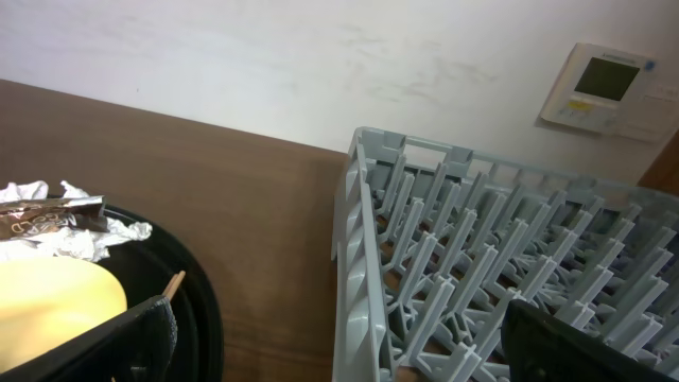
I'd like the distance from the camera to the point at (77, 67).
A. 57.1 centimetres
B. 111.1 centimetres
A.
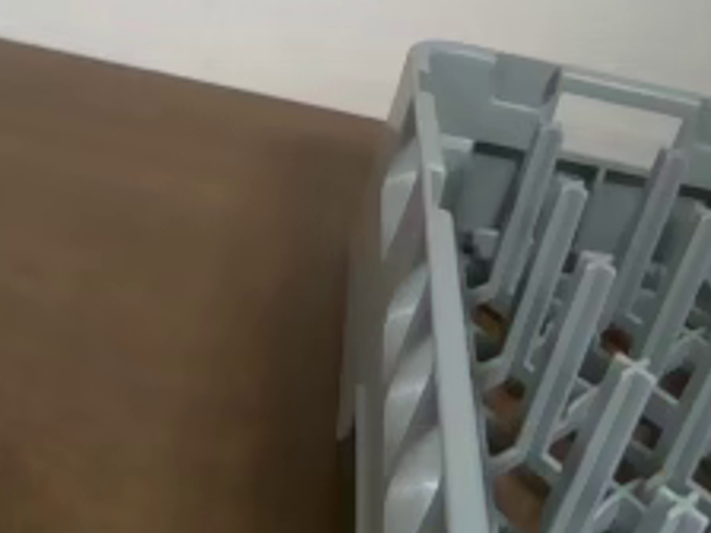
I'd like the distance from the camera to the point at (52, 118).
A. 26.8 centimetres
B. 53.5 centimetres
B.
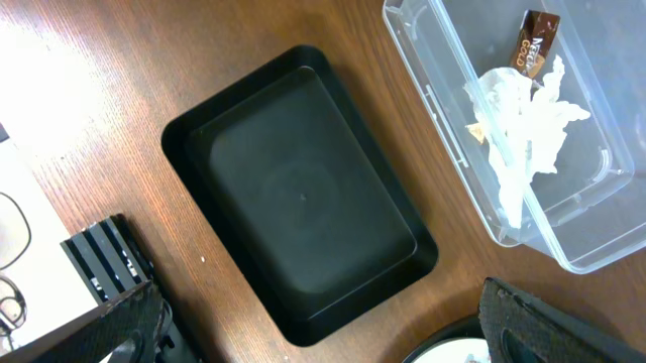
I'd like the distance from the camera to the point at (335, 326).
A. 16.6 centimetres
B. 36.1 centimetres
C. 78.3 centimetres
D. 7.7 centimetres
B.
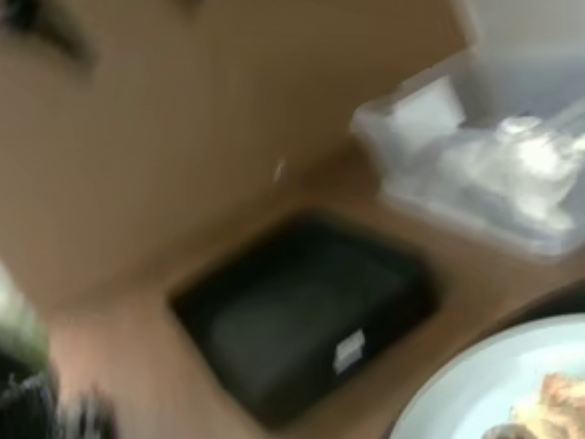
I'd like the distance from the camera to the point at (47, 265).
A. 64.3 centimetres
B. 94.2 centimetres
B.
